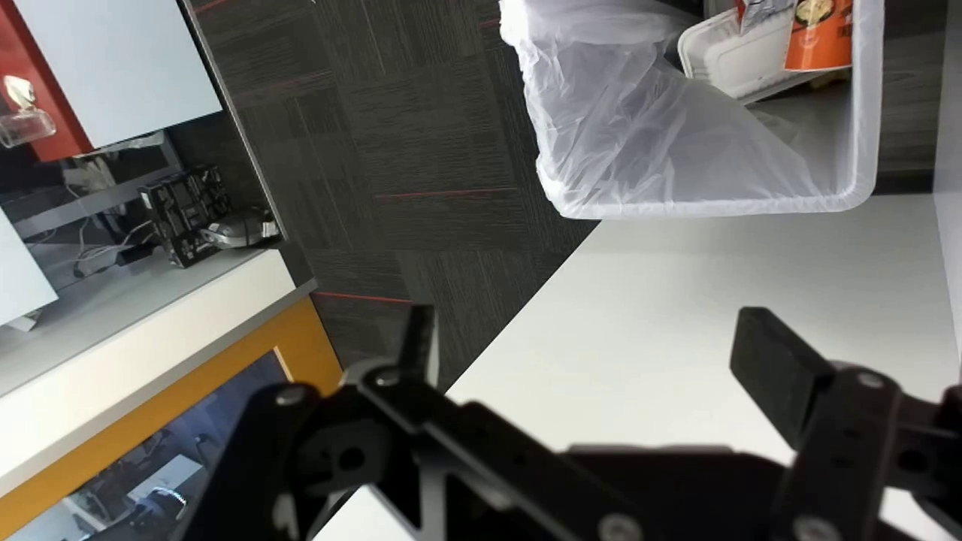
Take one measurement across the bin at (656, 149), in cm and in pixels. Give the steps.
Real size ≈ 38.5 cm
Edges: (527, 109), (880, 109)
Size in the image = 880 − 527 = 353 px
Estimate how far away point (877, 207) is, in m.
1.05
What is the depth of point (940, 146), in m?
0.96
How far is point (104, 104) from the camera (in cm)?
204.8
